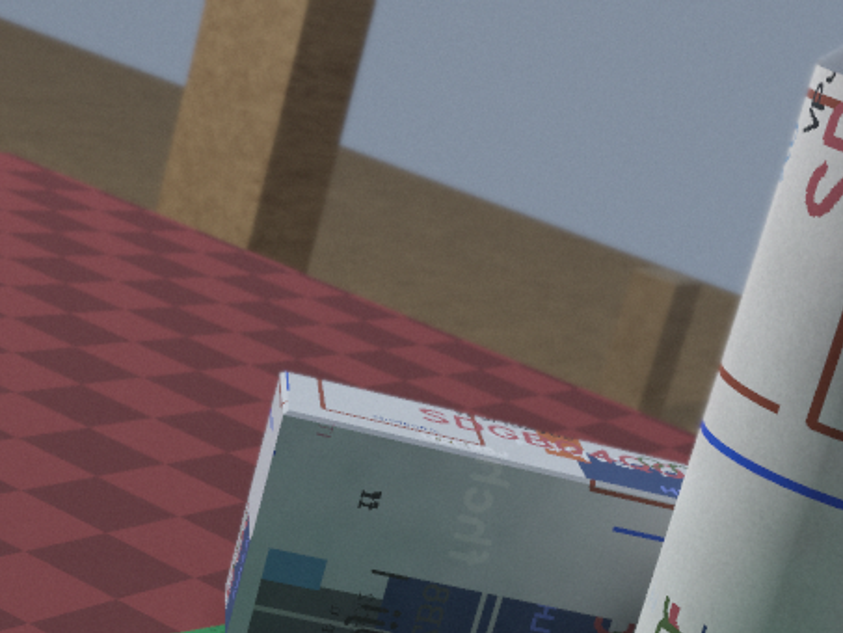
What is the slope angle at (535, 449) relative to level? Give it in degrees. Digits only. 0
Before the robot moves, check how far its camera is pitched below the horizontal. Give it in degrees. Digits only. 12
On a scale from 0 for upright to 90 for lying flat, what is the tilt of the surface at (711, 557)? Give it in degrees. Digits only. 0
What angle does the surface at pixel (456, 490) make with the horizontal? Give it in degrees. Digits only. 90
